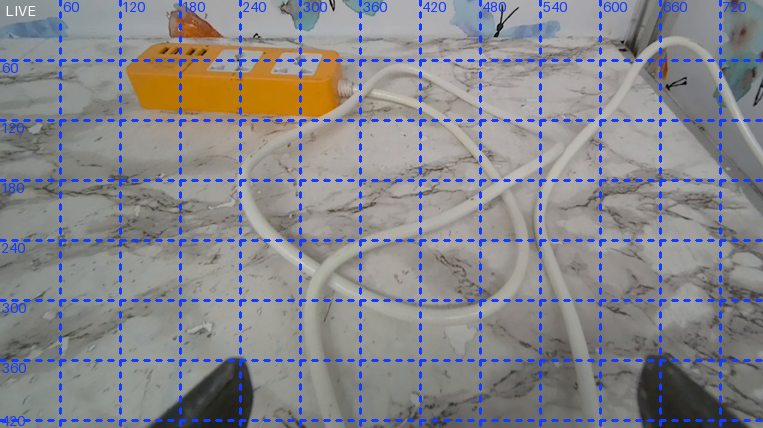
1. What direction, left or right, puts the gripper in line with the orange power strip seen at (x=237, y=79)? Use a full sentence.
Compared with the jaws, the orange power strip seen at (x=237, y=79) is off to the left.
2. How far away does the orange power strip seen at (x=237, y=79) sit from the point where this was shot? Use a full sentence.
In camera coordinates, the orange power strip seen at (x=237, y=79) has a depth of 308 mm.
